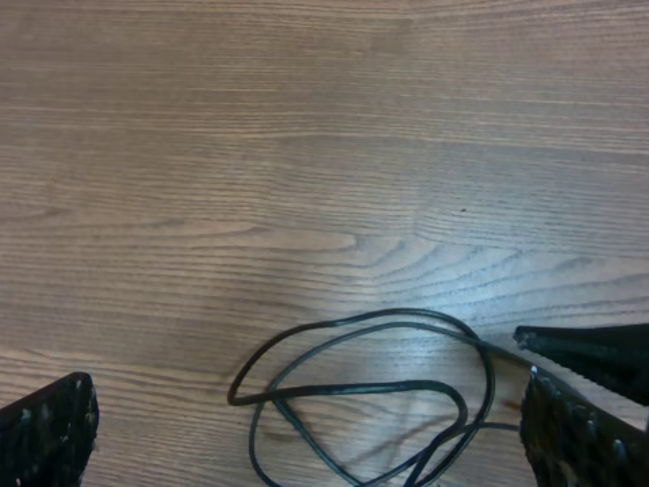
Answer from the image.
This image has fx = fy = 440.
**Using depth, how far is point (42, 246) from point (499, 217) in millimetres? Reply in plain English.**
Taking depth into account, point (42, 246) and point (499, 217) are 390 mm apart.

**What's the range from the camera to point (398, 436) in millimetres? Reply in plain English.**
The camera depth at point (398, 436) is 328 mm.

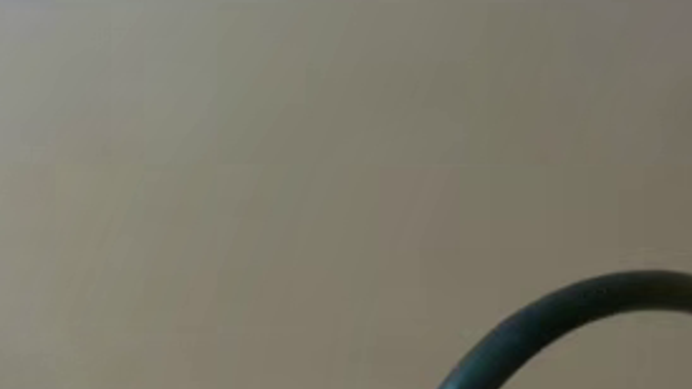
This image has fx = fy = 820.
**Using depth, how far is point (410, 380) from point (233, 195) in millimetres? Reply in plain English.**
Taking depth into account, point (410, 380) and point (233, 195) are 92 mm apart.

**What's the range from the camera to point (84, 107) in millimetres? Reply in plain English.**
The camera depth at point (84, 107) is 282 mm.

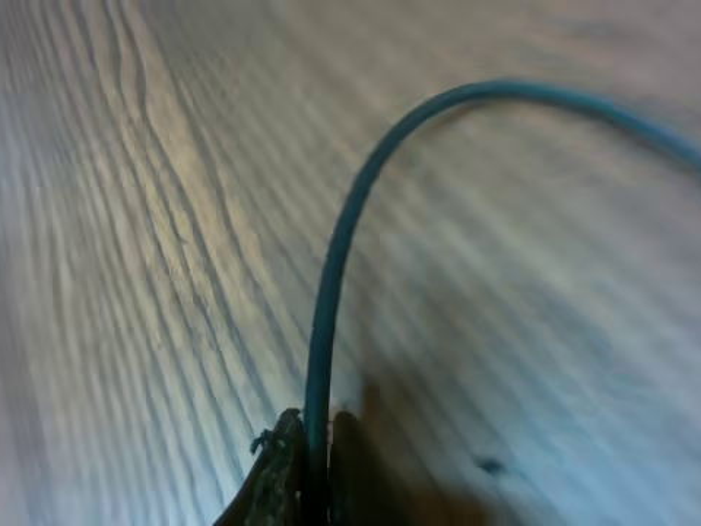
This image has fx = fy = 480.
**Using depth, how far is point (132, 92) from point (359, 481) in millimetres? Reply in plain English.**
Taking depth into account, point (132, 92) and point (359, 481) are 143 mm apart.

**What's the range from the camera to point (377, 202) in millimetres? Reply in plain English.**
The camera depth at point (377, 202) is 128 mm.

